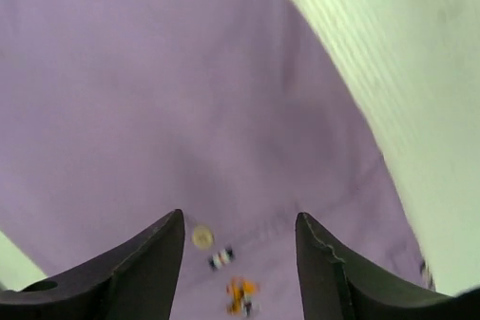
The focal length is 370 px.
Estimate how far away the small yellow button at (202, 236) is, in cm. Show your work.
Real size ≈ 1.6 cm
Edges: (202, 225), (202, 249)
Apparent size = 249 − 225 = 24 px
Distance from the camera = focal length × real size ÷ apparent size = 370 × 1.6 ÷ 24 = 24.7 cm
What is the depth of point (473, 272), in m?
0.26
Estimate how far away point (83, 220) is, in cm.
26.7
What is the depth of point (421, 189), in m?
0.24
